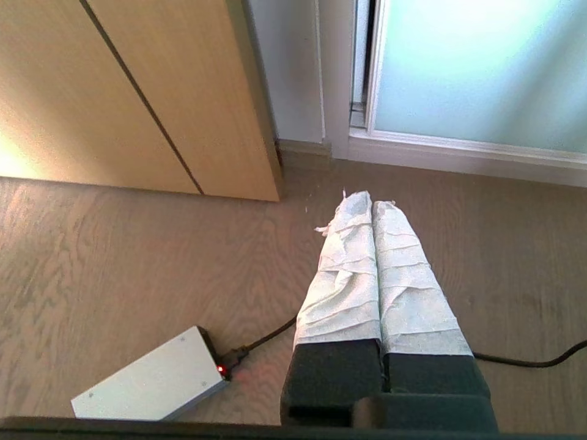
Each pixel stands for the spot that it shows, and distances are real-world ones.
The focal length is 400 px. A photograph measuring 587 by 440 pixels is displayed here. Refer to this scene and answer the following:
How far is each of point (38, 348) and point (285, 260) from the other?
0.471 meters

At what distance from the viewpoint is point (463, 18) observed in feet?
1.747

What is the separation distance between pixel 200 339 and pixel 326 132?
0.449 meters

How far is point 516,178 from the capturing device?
80.2 centimetres

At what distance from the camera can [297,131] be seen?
0.779 meters

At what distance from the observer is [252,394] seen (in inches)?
26.57

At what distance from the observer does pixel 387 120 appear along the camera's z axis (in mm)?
758

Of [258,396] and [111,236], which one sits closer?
[258,396]

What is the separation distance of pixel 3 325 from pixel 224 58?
0.664m

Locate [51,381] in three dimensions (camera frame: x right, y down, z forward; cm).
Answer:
(-42.1, 28.2, 72.3)

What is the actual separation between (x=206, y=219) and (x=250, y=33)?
402 mm

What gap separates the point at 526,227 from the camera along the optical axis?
752 millimetres

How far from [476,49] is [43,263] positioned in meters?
0.872

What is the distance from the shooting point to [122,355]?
0.726m

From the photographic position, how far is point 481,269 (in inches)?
28.41

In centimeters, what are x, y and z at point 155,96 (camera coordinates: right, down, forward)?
(-18.8, -17.1, 56.5)

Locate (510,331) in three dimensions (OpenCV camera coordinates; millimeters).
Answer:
(387, 199, 667)

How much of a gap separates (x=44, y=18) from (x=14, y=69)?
0.416ft

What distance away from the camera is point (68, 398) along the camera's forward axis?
0.708m

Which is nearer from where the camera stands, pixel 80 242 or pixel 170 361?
pixel 170 361
